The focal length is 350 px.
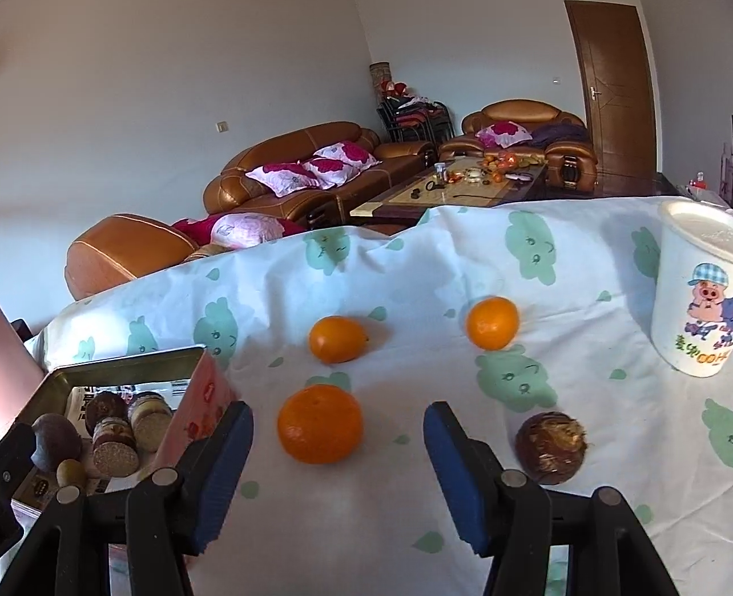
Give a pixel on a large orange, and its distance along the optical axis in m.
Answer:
(319, 425), 0.167 m

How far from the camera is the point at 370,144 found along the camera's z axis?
132.61 inches

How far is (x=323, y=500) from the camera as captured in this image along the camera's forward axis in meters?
0.157

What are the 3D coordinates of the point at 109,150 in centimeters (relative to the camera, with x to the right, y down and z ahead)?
(-169.7, -103.9, 173.9)

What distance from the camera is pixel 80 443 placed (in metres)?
0.190

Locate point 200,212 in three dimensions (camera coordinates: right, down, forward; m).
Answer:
(-1.270, -0.682, 2.449)

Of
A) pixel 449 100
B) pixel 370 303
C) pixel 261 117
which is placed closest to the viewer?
pixel 370 303

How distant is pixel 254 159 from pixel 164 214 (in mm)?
811

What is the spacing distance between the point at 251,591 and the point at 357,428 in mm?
102

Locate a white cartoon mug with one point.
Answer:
(712, 300)

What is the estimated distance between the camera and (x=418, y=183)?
193.1 cm

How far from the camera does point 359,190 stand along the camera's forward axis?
240.5 centimetres

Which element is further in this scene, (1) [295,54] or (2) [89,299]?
(1) [295,54]

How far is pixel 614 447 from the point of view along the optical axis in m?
0.142

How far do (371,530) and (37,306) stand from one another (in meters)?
2.456

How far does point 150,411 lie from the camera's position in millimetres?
191

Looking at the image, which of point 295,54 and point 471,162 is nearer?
point 471,162

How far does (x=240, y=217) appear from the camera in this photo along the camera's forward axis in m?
1.358

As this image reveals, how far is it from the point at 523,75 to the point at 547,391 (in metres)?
4.276

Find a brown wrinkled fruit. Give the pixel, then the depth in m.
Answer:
(551,447), 0.136 m
